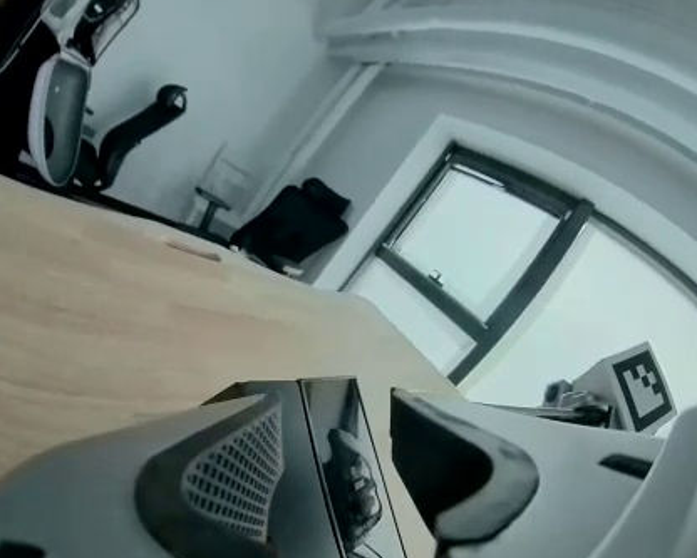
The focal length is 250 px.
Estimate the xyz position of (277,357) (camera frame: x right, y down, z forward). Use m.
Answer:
(-0.100, 0.113, 0.343)

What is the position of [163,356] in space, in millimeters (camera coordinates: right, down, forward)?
(-185, 80, 214)

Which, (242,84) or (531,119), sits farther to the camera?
(242,84)

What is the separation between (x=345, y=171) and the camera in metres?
1.706

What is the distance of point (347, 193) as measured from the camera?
1.646 m

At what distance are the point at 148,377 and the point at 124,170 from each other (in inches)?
76.87

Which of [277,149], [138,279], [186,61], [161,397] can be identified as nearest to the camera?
[161,397]

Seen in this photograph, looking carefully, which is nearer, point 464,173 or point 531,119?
point 531,119

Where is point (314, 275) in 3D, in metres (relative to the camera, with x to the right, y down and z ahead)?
(-0.221, -0.021, 1.624)

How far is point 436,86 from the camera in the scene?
1.427 metres

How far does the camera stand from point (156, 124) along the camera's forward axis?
1.033 m

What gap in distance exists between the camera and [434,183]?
1.629 meters

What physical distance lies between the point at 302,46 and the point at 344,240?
1.617 meters

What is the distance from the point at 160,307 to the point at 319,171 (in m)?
1.834

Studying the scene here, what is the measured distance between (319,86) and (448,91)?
108.7 centimetres

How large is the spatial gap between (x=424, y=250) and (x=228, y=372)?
1532mm

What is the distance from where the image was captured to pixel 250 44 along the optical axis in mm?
1318

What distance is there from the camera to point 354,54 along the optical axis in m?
1.531

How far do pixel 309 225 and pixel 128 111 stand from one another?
1451 mm

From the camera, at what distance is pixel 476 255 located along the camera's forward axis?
143.1 centimetres

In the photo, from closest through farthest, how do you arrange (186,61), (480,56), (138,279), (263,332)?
(138,279)
(263,332)
(480,56)
(186,61)

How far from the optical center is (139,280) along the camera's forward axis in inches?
10.41

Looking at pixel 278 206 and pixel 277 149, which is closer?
pixel 278 206
